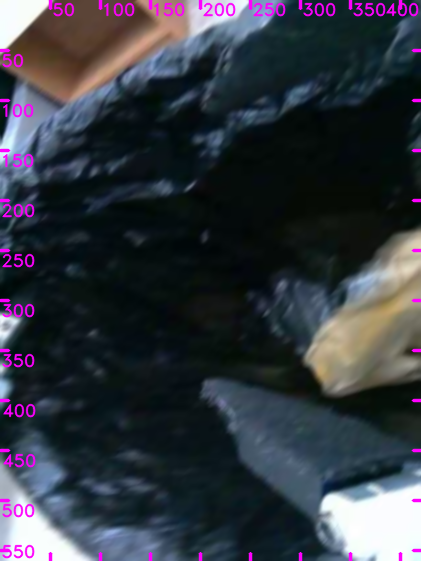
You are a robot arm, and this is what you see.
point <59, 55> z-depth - 1.22 metres.
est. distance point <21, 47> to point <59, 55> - 0.12 metres.
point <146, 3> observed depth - 1.01 metres.
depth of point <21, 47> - 1.14 metres.
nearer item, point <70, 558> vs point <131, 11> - Point <70, 558>.
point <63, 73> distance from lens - 1.21 metres.
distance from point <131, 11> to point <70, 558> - 1.58 metres.
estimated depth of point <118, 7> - 1.15 metres.
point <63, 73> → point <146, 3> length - 0.35 metres.
